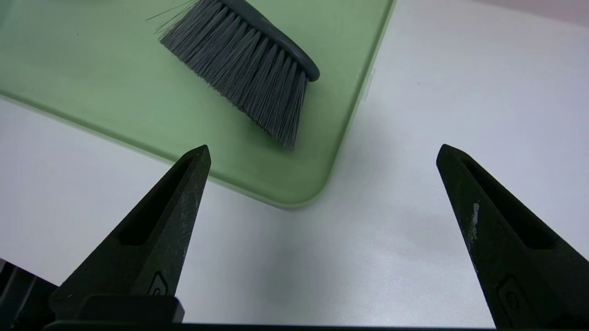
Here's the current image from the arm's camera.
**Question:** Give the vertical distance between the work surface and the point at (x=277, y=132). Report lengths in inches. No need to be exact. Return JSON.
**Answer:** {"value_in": 2}

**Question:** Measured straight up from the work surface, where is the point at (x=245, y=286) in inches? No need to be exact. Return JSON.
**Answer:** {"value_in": 0}

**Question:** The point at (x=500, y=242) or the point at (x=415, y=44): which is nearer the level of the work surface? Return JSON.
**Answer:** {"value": "point at (x=415, y=44)"}

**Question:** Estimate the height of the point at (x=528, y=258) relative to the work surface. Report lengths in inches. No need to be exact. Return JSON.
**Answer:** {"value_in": 7}

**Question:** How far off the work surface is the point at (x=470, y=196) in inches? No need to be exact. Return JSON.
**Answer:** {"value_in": 6}

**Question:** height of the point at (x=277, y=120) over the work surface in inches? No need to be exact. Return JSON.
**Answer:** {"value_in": 2}

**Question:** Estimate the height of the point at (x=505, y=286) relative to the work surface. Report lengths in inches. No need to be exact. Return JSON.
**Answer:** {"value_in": 7}

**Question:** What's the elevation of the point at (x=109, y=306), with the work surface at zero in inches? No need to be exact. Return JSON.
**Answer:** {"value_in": 8}

